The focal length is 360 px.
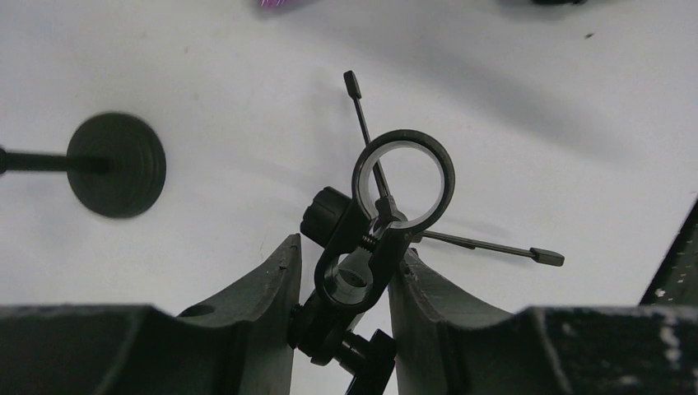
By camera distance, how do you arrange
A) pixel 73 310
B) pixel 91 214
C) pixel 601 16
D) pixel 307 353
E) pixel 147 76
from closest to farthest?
pixel 73 310 → pixel 307 353 → pixel 601 16 → pixel 147 76 → pixel 91 214

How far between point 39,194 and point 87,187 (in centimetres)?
8.8

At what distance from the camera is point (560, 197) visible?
286 mm

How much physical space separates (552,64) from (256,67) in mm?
255

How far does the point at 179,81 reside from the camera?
0.348 metres

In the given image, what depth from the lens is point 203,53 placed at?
34.0 centimetres

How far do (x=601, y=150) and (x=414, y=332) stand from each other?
0.279 metres

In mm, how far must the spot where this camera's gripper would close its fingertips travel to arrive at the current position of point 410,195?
170

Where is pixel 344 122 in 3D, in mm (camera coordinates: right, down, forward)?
(-6, -68, 317)

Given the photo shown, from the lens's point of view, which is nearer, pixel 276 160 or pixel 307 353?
pixel 307 353

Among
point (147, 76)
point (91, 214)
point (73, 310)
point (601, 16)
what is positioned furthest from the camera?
point (91, 214)

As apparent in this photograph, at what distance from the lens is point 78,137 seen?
35.7 centimetres

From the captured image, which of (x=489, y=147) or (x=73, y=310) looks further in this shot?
(x=489, y=147)

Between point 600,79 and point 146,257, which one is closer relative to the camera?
point 600,79

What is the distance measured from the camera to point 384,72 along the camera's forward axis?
1.007 ft

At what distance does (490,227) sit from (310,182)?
0.162 meters

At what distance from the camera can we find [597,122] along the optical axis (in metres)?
0.277

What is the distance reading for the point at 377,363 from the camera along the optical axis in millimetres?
106

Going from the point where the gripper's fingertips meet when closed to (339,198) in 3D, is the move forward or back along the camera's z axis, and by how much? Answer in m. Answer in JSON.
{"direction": "back", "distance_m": 0.042}

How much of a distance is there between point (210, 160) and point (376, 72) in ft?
0.589

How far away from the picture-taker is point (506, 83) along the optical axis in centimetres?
28.8

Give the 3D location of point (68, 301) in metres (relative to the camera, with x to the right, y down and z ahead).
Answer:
(-0.316, 0.116, 0.391)

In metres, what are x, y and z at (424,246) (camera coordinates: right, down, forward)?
(0.064, 0.042, 0.310)

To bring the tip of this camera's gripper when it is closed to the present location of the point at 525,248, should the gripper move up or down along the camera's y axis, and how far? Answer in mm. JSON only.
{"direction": "down", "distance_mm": 23}

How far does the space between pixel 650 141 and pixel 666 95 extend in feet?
0.117

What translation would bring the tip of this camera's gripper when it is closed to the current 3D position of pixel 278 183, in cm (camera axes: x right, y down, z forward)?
(-6.7, -3.3, 18.4)

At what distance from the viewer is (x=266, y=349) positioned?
0.236ft
